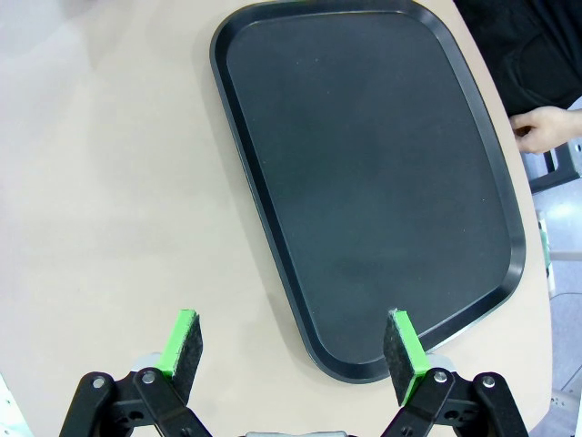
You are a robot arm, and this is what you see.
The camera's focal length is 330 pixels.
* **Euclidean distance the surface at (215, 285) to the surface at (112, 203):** 103 mm
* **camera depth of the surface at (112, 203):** 228 mm
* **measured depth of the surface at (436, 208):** 285 mm
